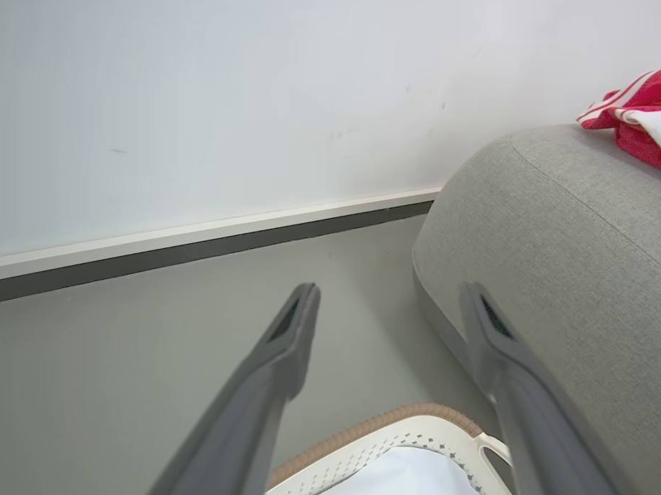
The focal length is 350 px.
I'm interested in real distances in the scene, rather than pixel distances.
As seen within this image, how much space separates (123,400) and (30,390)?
0.102 metres

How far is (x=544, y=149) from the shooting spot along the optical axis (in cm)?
36.1

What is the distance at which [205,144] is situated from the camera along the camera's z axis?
0.481m

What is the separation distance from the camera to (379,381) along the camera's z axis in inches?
19.44

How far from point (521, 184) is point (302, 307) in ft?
1.113

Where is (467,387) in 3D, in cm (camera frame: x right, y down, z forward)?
(20.8, 21.5, 50.1)

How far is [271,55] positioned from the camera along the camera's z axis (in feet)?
1.433

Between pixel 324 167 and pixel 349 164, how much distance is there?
0.155 ft

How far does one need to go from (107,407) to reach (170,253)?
0.228 metres

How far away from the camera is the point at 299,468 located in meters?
0.277

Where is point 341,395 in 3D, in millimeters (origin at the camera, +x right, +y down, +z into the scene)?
(16, 203, 473)

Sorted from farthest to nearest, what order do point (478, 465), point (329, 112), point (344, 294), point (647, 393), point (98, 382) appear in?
point (344, 294), point (329, 112), point (98, 382), point (478, 465), point (647, 393)

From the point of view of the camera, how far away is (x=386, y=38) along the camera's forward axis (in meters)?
0.480

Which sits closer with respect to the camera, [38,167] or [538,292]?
[538,292]

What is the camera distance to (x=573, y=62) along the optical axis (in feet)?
2.178

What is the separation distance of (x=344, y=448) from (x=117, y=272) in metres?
0.429

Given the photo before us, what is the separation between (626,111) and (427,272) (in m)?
0.291

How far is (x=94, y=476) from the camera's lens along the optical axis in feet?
1.231

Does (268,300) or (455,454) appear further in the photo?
(268,300)

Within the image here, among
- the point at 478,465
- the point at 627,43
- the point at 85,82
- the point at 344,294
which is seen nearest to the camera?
the point at 478,465

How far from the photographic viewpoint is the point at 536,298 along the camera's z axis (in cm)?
33.2

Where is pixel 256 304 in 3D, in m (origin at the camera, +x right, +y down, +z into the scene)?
(-0.113, 0.089, 0.561)

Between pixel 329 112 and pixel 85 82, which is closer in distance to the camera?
pixel 85 82
